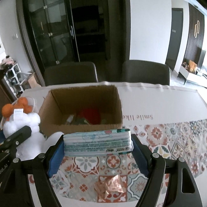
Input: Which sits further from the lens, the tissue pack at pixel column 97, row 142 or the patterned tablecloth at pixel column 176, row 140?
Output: The patterned tablecloth.
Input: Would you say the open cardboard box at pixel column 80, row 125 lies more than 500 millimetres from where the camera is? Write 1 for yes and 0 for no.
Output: 0
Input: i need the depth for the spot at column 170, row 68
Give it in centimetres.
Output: 244 centimetres.
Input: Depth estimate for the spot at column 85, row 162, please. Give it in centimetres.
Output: 28 centimetres.
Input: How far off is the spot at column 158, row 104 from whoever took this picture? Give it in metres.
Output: 0.45 metres.
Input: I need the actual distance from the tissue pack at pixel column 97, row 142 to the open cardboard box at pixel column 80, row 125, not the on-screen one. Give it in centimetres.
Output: 13 centimetres.
